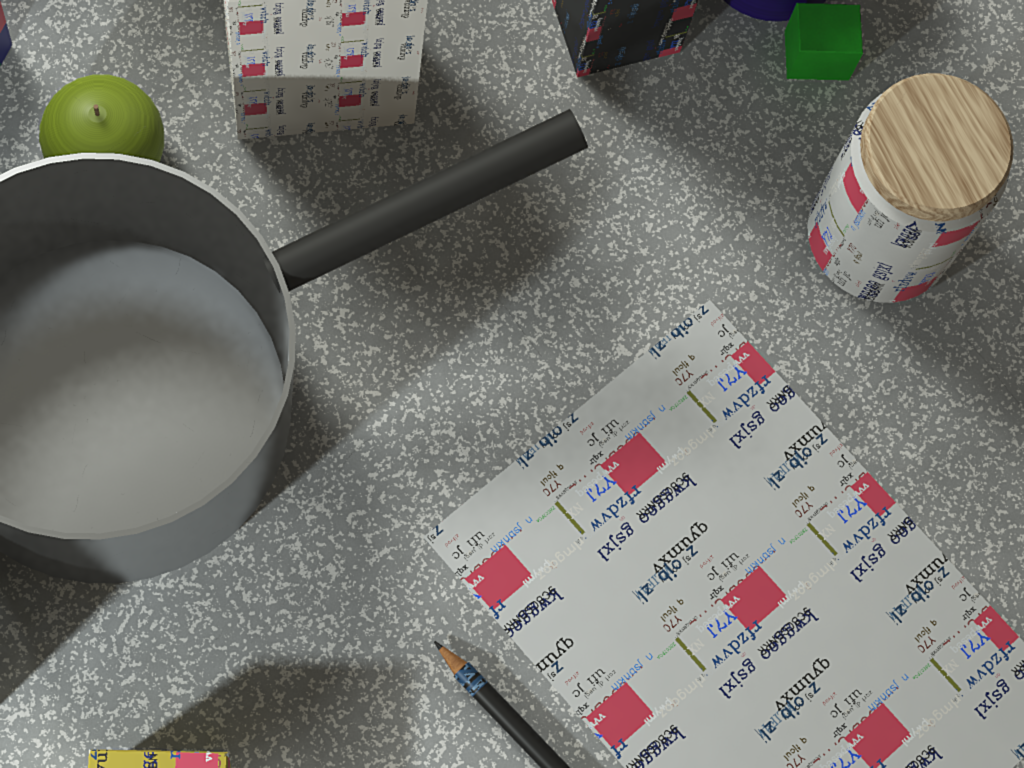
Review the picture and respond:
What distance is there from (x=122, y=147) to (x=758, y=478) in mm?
386

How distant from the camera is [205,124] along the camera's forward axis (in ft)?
4.414

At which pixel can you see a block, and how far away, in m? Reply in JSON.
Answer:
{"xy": [823, 41], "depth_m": 1.349}

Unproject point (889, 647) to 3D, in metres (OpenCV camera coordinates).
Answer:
(0.202, 0.141, 1.290)

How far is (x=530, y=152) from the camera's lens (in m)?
1.205

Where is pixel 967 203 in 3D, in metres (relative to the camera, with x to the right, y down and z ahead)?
(0.231, -0.091, 1.218)

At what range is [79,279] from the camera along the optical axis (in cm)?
130.9

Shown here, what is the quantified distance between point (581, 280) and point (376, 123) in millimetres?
145

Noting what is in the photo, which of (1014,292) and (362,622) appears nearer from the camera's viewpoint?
(362,622)

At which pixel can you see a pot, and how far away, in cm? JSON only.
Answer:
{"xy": [168, 348], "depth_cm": 130.2}

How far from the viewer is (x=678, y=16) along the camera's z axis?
133.0cm

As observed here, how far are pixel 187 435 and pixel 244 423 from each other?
31 millimetres

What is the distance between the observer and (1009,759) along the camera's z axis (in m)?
1.278

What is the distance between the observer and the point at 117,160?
3.983ft

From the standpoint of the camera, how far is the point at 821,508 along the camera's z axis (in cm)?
131.0

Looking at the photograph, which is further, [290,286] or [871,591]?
[871,591]

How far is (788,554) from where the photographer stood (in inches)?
51.21

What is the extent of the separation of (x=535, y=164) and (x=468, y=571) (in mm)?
226
